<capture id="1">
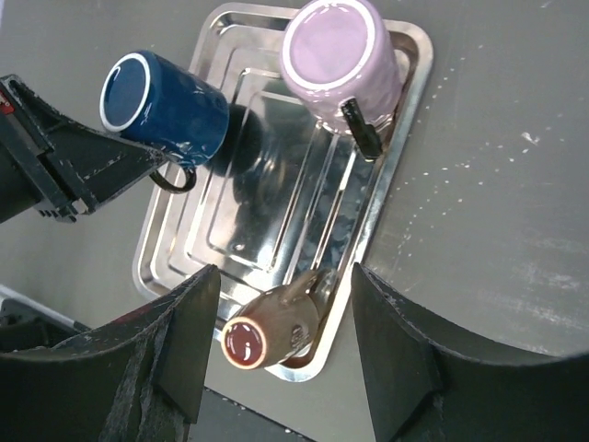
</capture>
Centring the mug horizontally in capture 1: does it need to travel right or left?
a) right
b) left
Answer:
a
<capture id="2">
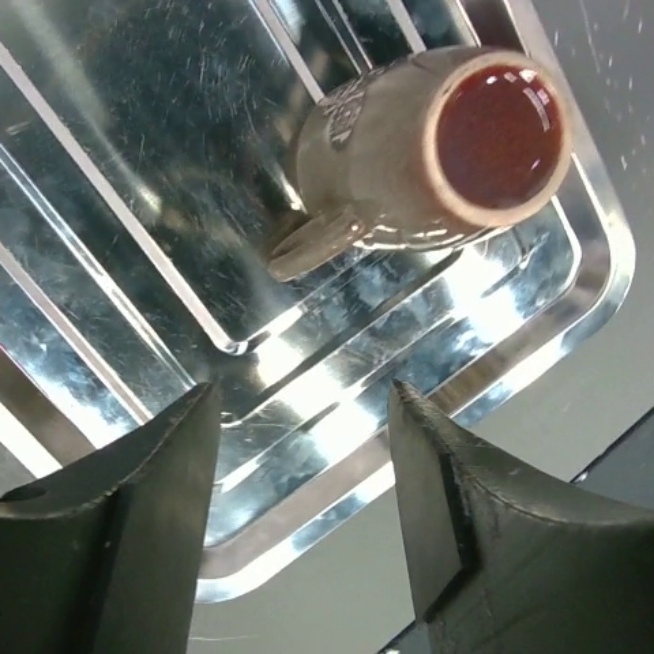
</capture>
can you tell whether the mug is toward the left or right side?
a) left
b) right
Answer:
b
